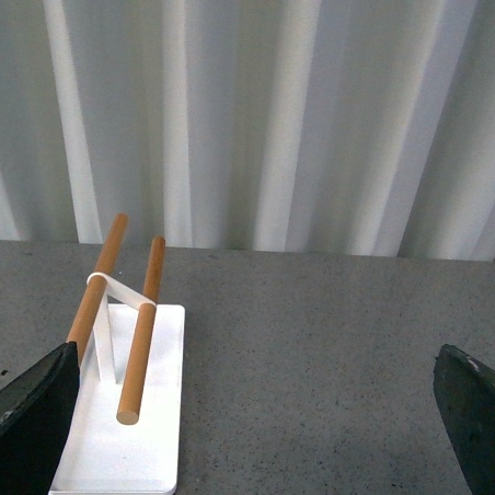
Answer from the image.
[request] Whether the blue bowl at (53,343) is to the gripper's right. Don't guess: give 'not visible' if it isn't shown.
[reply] not visible
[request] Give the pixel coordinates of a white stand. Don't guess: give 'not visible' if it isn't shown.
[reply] (130,449)
